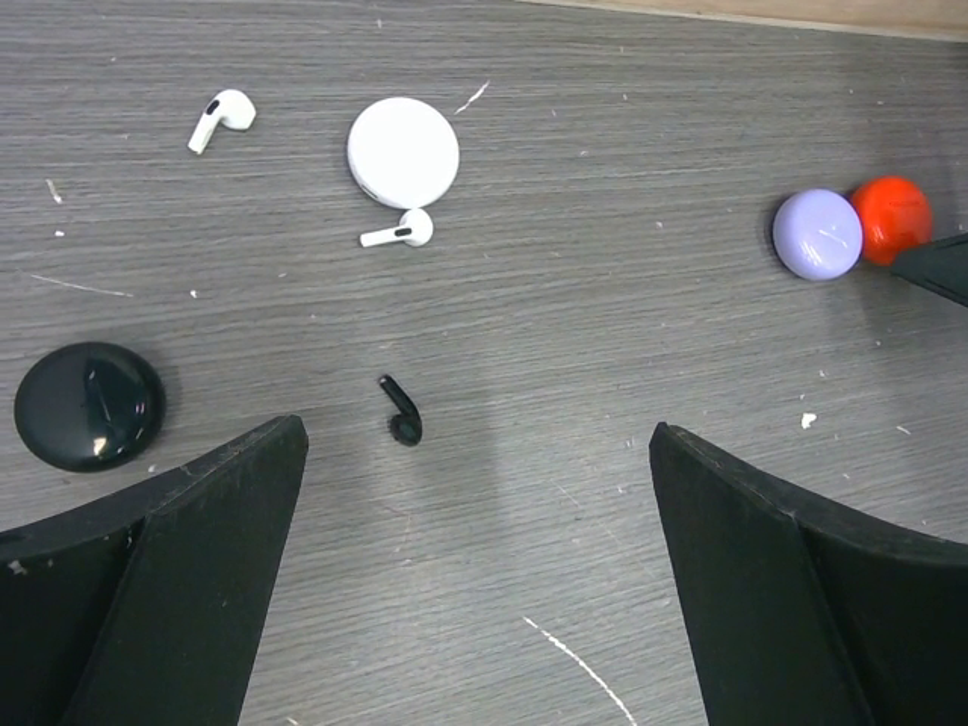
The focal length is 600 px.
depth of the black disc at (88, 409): 0.214 m.
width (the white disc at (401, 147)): 0.048 m.
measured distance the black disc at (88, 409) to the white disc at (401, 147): 0.161 m.
